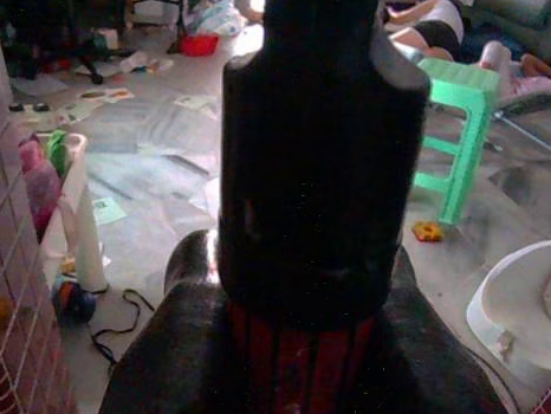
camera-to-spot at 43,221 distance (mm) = 704
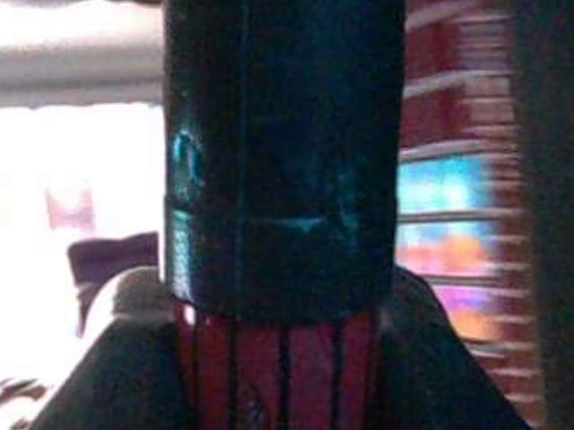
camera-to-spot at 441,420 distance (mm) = 63
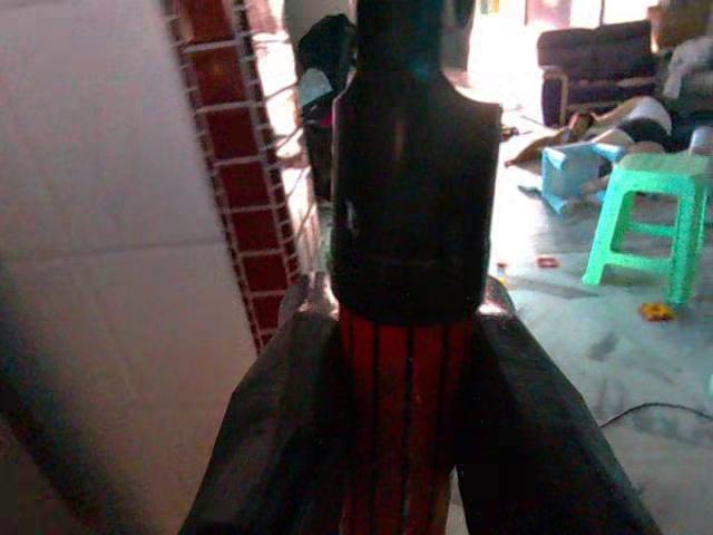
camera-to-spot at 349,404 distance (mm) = 71
